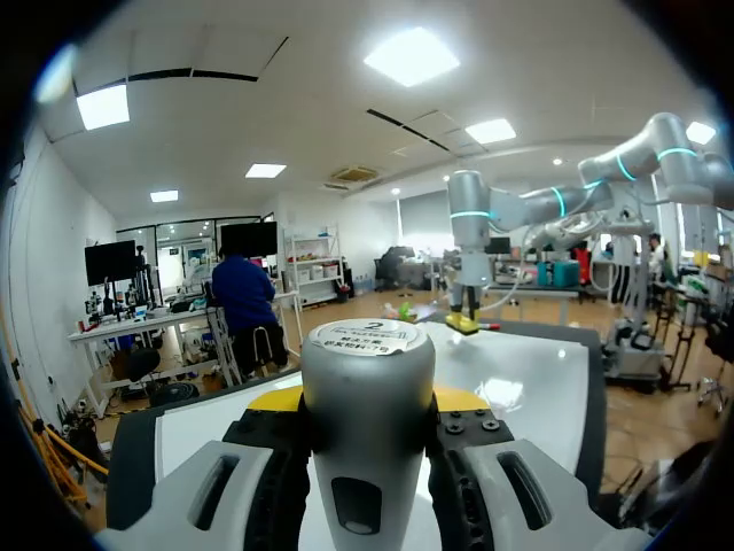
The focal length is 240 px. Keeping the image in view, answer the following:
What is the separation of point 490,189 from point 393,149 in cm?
336.4

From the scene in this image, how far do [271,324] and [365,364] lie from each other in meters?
1.785

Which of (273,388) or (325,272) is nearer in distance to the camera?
(273,388)

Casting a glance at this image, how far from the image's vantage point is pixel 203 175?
2.980m

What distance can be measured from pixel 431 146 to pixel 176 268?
578.8 centimetres

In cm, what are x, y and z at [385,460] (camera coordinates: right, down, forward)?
(0.5, 6.3, 7.0)

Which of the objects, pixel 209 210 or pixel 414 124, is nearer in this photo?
pixel 414 124

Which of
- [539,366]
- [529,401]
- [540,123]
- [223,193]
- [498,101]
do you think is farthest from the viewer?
[223,193]

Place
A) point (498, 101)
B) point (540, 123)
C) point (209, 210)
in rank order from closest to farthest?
point (498, 101), point (540, 123), point (209, 210)

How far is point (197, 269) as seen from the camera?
2.486 meters

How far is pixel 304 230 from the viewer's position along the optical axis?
5.069 m

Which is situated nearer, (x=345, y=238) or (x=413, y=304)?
(x=413, y=304)

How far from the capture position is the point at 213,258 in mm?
2613

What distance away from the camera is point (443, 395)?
8.8cm

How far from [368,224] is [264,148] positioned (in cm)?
352.4

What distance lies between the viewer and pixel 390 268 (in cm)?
595.4

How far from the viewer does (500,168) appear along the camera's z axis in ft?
12.323

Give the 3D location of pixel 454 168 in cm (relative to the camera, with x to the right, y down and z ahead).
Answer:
(151.1, -214.9, 395.3)

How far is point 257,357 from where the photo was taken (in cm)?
161.5

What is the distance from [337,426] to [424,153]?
4191 millimetres

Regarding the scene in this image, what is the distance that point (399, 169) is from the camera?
14.035ft

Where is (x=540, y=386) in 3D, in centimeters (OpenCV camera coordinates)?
(33.5, 20.4, 36.8)

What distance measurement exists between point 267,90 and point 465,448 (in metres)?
2.574
